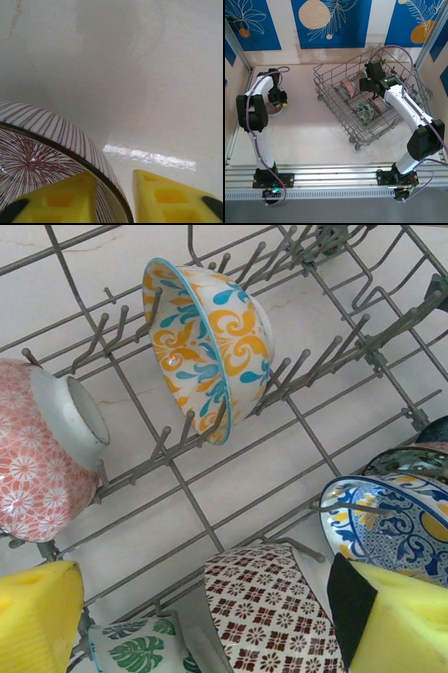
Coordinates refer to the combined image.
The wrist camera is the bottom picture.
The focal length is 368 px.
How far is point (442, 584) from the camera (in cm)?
24.2
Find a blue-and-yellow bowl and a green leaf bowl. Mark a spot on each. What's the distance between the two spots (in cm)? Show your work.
Blue-and-yellow bowl: pixel (407, 527), depth: about 25.7 cm
Green leaf bowl: pixel (136, 649), depth: about 18.3 cm
Difference across the image: about 18.3 cm
Depth difference = 25.7 - 18.3 = 7.4 cm
Total distance = sqrt(difference across the image^2 + depth difference^2) = sqrt(18.3^2 + 7.4^2) = 19.7 cm
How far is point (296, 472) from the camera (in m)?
0.319
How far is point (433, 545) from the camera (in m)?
0.245
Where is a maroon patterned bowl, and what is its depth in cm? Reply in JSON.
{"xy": [281, 608], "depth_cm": 17.4}
